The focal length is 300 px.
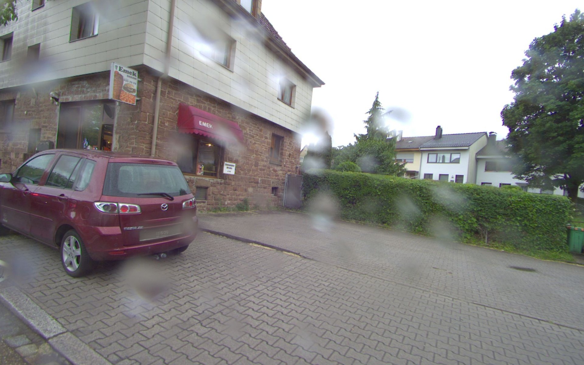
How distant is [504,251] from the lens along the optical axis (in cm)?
1006

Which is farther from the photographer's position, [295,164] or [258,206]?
[295,164]

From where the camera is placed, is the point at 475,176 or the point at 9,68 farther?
the point at 475,176

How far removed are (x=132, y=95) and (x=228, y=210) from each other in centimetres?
485

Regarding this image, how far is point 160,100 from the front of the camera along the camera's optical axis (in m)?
8.57

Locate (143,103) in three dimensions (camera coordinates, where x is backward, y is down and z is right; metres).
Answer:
(-8.15, -2.27, -4.07)

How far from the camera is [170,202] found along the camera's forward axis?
4124mm

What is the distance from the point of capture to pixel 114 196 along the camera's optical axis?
11.7ft

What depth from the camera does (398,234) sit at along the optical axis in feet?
35.8

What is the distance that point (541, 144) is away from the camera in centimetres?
2262

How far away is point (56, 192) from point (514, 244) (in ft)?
40.9

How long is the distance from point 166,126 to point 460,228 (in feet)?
34.7

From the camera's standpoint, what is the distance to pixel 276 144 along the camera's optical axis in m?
14.8

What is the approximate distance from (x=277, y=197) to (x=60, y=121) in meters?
8.70

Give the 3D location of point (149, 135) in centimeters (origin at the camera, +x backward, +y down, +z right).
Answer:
(-833, -148, -400)

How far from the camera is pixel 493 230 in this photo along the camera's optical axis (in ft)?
35.1

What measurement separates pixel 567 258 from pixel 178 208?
1138 cm

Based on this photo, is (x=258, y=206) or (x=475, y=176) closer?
(x=258, y=206)

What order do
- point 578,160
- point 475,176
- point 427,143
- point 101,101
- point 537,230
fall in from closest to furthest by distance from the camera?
point 101,101 < point 537,230 < point 578,160 < point 475,176 < point 427,143

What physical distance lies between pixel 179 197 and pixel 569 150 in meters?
28.3

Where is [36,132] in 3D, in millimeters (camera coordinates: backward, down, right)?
(-11472, -2135, -9813)

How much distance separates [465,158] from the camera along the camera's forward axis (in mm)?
37310

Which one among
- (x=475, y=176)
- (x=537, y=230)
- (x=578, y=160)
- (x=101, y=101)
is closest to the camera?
(x=101, y=101)
